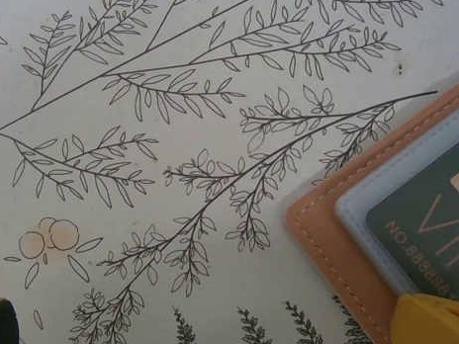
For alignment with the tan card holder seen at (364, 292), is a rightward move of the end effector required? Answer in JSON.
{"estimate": true}
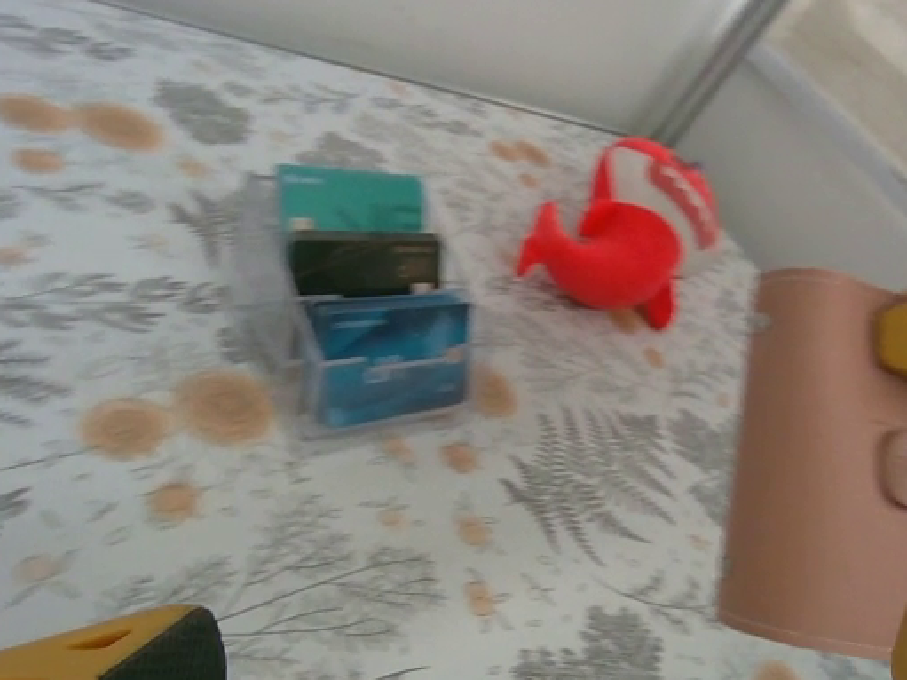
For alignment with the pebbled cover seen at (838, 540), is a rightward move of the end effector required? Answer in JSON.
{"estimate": true}
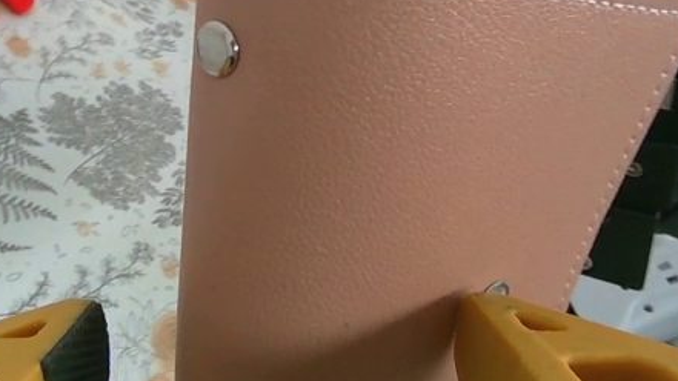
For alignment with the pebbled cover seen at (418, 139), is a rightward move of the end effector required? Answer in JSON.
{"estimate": true}
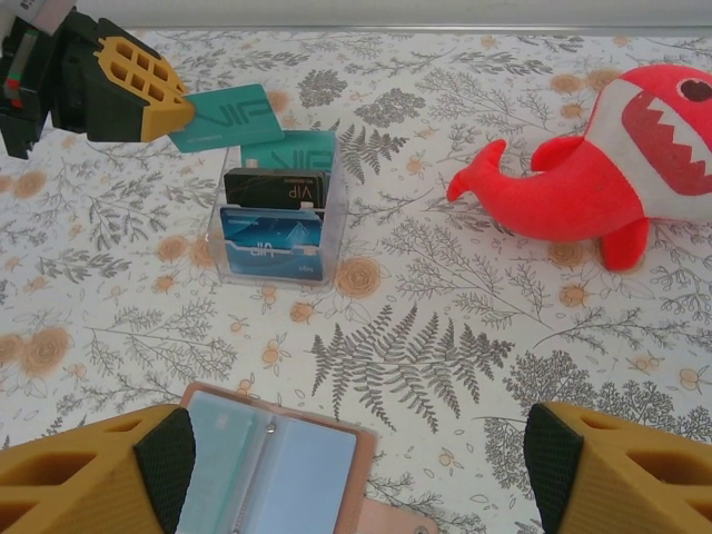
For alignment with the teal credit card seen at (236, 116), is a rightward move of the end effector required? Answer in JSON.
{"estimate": false}
